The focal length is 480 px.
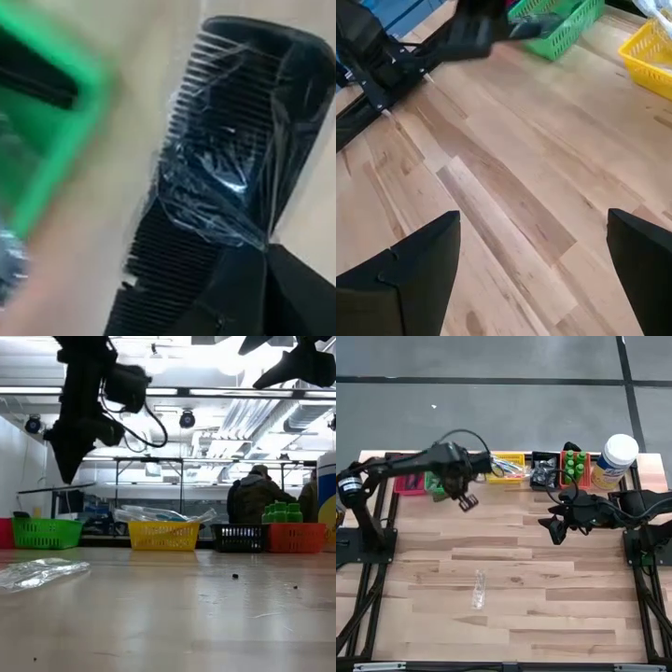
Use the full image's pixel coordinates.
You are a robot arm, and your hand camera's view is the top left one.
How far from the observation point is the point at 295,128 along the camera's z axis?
0.110 metres

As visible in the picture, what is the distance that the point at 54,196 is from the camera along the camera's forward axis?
246 millimetres

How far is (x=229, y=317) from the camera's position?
0.069 metres

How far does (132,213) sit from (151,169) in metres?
0.026

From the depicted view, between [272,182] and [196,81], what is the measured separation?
31mm

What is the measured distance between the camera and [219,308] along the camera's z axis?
7.2cm

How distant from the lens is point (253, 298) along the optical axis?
7.6cm

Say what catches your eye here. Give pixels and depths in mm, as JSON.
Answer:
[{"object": "wrapped comb", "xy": [223, 181], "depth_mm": 113}]

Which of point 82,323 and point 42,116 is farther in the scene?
point 82,323

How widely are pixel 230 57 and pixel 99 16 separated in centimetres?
11.0

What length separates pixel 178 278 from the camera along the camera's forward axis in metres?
0.117

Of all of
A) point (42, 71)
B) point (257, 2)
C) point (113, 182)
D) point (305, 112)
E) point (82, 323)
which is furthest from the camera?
point (82, 323)

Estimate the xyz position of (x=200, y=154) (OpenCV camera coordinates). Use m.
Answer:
(0.008, -0.003, 0.116)

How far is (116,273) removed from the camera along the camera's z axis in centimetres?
25.3

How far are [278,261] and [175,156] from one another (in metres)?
0.039

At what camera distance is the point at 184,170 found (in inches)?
4.61

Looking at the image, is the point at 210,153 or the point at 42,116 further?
the point at 42,116

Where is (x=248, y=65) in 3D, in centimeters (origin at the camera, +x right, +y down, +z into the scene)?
(1.9, -2.4, 11.2)
